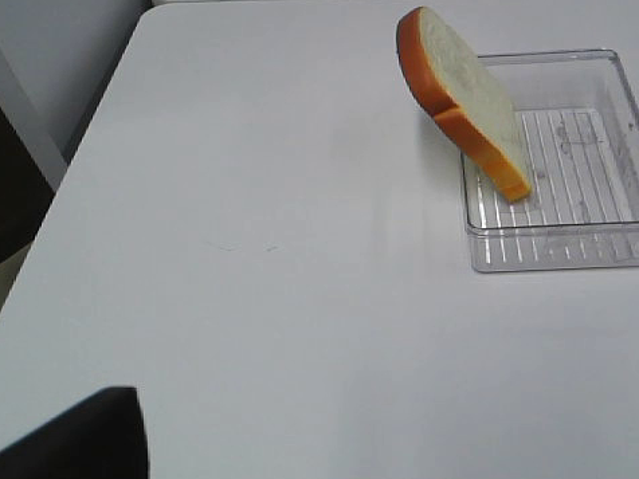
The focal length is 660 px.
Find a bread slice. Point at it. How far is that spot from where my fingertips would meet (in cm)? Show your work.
Where the fingertips would meet: pixel (410, 429), depth ~ 12.1 cm
Bread slice: pixel (445, 73), depth ~ 43.7 cm
Ahead = object depth - fingertip depth = 43.7 - 12.1 = 31.6 cm
Right of the fingertips ~ 2.2 cm
Down from the fingertips ~ -15.2 cm
Total distance = sqrt(ahead**2 + right**2 + down**2) = sqrt(31.6**2 + 2.2**2 + (-15.2)**2) = 35.1 cm
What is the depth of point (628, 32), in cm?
63.7
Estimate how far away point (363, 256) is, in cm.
46.7
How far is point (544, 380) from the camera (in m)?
0.399
